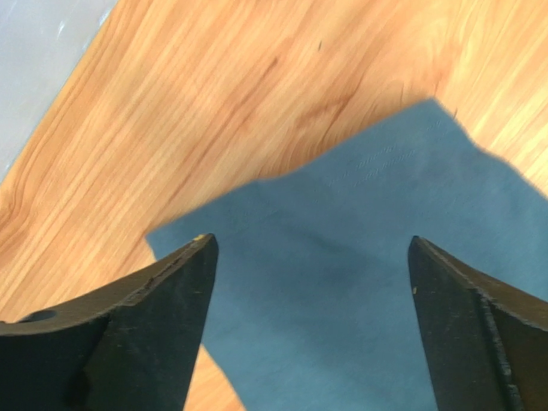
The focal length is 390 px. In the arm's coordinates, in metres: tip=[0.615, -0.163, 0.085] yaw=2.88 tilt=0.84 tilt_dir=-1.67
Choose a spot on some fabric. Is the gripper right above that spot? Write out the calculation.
Fabric: at (313, 340)
Where the gripper would land: (335, 228)
Offset right in the image ≈ -0.012 m
Offset up in the image ≈ -0.064 m
Image right, in the arm's axes = (cos(yaw), sin(yaw)) = (cos(2.88), sin(2.88)) = (-0.966, 0.259)
Image up, in the arm's axes = (-sin(yaw), cos(yaw)) = (-0.259, -0.966)
Move = offset right × image right + offset up × image up = -0.012 × (-0.966, 0.259) + (-0.064) × (-0.259, -0.966) = (0.028, 0.059) m
Target = tip + move = (0.615, -0.163) + (0.028, 0.059) = (0.643, -0.104) m
Distance to move = √(0.028² + 0.059²) = 0.065 m
Lined up (within 0.02 m)? 0.065 ≥ 0.02, so no
